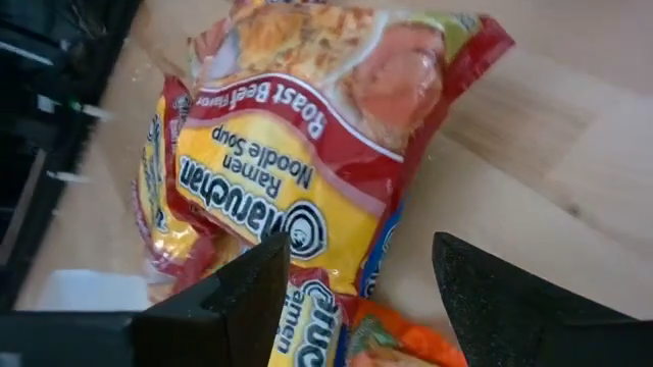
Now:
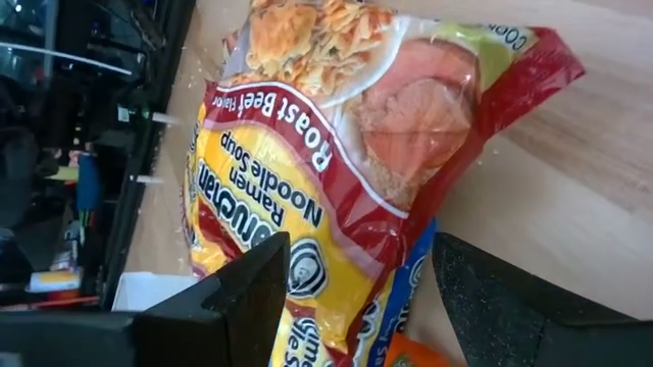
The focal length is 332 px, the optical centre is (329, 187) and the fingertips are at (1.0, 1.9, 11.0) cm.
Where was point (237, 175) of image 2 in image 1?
[231, 161]
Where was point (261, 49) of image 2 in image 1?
[251, 51]
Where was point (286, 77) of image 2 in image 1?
[278, 68]
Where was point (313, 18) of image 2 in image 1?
[300, 20]
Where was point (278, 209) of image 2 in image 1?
[275, 182]
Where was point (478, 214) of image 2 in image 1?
[430, 199]
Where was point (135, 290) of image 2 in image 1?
[70, 286]
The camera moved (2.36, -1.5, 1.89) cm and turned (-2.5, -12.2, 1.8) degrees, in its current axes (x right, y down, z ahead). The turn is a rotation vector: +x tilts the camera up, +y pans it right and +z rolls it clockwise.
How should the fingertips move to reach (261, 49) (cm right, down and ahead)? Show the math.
Same point in image 1: (251, 51)
Lens distortion: small
Without the rotation = (251, 51) rotated by (2.5, 12.2, -1.8) degrees = (318, 39)
Parallax in x = 318 − 261 = 57 px
Pixels from centre = 318 − 329 = -11 px
Depth = (focal length × move right − pixels from centre × move ahead) ÷ parallax = (332 × 2.36 − (-11) × 1.89) ÷ 57 = (783.52 − (-20.79)) ÷ 57 = 804.31 ÷ 57 = 14.1 cm
Right of the camera = (x − centre x) × depth ÷ focal length = (261 − 329) × 14.1 ÷ 332 = -2.9 cm
Down from the camera = (y − centre y) × depth ÷ focal length = (49 − 187) × 14.1 ÷ 332 = -5.9 cm
From the fingertips = (right, down, depth) − fingertips = (-2.9, -5.9, 14.1) − (1.0, 1.9, 11.0) = (-3.9, -7.8, 3.1) cm
Between the fingers? no
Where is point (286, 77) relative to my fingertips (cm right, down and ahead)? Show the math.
Same point in image 1: (278, 68)
Lens distortion: small
Without the rotation = (278, 68) rotated by (2.5, 12.2, -1.8) degrees = (345, 53)
Parallax in x = 345 − 286 = 59 px
Pixels from centre = 345 − 329 = 16 px
Depth = (focal length × move right − pixels from centre × move ahead) ÷ parallax = (332 × 2.36 − 16 × 1.89) ÷ 59 = (783.52 − 30.24) ÷ 59 = 753.28 ÷ 59 = 12.8 cm
Right of the camera = (x − centre x) × depth ÷ focal length = (286 − 329) × 12.8 ÷ 332 = -1.7 cm
Down from the camera = (y − centre y) × depth ÷ focal length = (77 − 187) × 12.8 ÷ 332 = -4.2 cm
From the fingertips = (right, down, depth) − fingertips = (-1.7, -4.2, 12.8) − (1.0, 1.9, 11.0) = (-2.7, -6.1, 1.8) cm
Between the fingers? no
